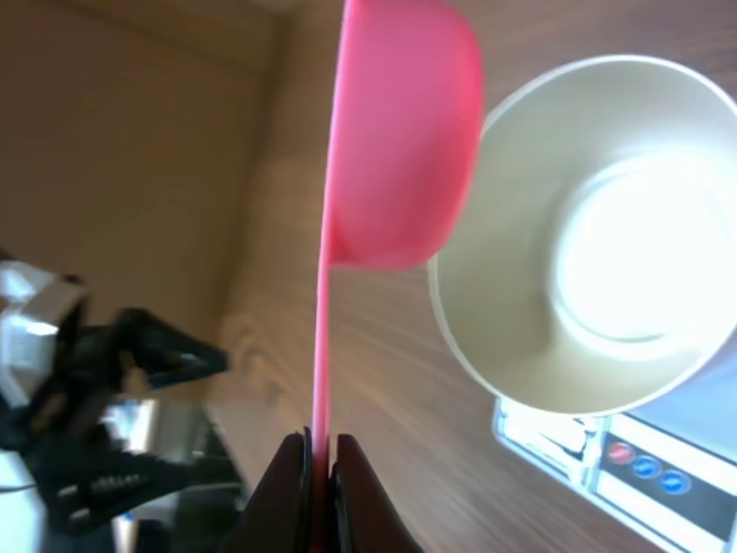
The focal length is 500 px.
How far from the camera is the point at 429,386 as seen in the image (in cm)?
45.5

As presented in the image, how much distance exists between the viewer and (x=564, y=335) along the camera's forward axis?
304 mm

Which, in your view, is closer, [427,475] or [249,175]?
[427,475]

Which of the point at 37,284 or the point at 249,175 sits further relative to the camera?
the point at 249,175

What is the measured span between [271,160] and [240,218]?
0.158 m

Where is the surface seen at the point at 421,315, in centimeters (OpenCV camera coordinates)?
(4.9, 3.7, 47.7)

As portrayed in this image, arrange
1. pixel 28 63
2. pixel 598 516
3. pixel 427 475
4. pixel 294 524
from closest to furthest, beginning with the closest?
pixel 294 524
pixel 598 516
pixel 427 475
pixel 28 63

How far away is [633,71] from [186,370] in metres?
0.322

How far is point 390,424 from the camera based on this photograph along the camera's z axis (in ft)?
1.622

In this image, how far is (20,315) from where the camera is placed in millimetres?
244

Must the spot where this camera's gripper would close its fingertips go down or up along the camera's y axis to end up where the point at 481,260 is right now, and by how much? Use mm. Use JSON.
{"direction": "up", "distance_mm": 45}

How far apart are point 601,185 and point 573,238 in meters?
0.036

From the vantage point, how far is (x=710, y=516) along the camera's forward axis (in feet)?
0.831

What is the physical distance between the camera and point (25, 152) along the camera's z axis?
77.6cm

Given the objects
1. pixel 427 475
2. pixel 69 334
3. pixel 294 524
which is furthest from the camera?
pixel 427 475

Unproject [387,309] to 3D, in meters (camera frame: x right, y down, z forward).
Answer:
(0.019, 0.034, 0.523)

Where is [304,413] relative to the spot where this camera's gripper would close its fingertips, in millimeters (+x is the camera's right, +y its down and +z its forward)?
(-75, 144, 550)

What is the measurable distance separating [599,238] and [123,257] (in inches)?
32.51

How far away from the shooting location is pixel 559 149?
29.7cm

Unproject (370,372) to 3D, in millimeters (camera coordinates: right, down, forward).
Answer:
(1, 102, 533)

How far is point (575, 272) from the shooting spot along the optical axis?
31.2cm

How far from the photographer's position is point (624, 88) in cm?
23.6

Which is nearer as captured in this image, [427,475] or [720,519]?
[720,519]

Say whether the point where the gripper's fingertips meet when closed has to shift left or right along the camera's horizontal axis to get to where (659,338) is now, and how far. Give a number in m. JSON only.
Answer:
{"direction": "right", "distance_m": 0.154}

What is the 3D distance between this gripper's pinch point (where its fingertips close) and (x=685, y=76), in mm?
201

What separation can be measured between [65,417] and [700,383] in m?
0.351

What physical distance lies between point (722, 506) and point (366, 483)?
10.02 inches
